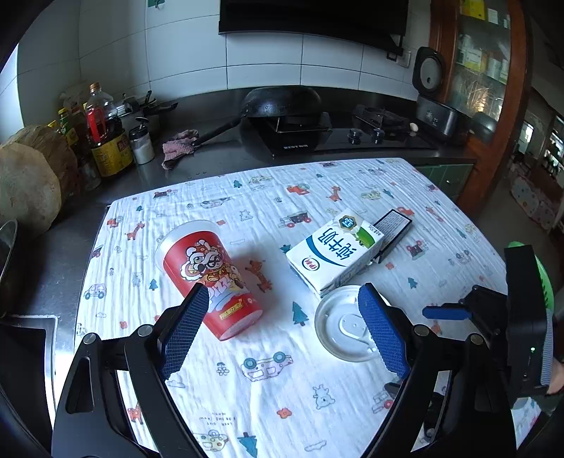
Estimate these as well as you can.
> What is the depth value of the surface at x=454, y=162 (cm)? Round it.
Approximately 73 centimeters.
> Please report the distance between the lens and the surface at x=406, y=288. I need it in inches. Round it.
Approximately 10 inches.
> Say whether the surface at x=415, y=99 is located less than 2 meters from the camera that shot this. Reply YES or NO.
YES.
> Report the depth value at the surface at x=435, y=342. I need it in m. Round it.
Somewhere near 0.06 meters.
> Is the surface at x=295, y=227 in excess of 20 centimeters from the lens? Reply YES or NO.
YES.
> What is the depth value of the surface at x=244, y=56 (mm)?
The surface at x=244, y=56 sits about 677 millimeters away.
